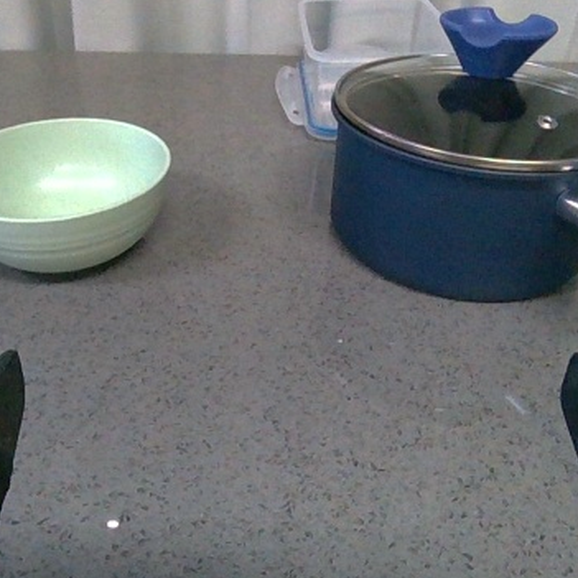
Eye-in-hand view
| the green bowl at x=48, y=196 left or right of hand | left |
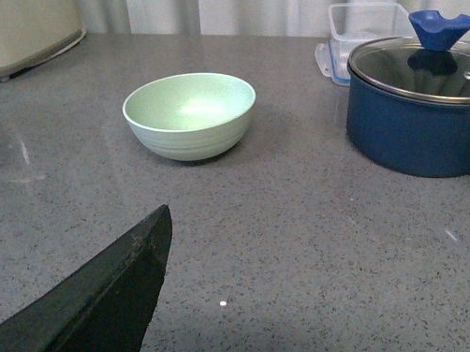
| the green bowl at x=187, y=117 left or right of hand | left |
